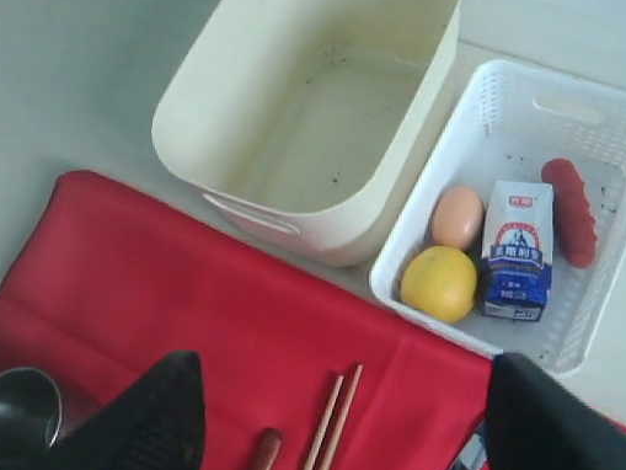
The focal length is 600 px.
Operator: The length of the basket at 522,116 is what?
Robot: about 217 mm
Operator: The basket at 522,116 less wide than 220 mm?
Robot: yes
